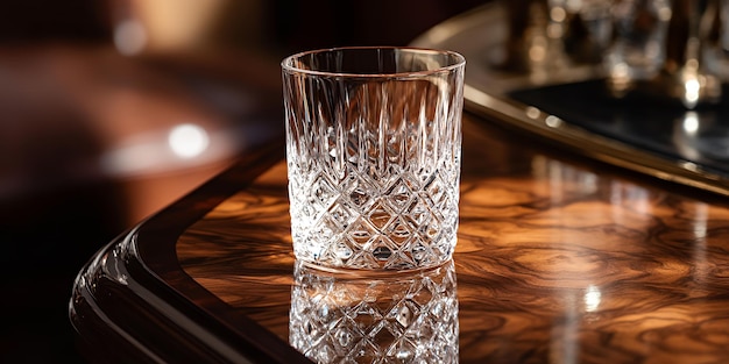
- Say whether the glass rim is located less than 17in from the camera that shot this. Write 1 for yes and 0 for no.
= 0
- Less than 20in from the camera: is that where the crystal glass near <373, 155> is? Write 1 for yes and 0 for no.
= 0
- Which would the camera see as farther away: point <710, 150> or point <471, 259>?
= point <710, 150>
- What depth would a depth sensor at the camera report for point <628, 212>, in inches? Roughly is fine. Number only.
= 32
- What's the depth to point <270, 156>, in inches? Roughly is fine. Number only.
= 36
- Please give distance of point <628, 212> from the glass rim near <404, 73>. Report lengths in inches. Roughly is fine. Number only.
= 7
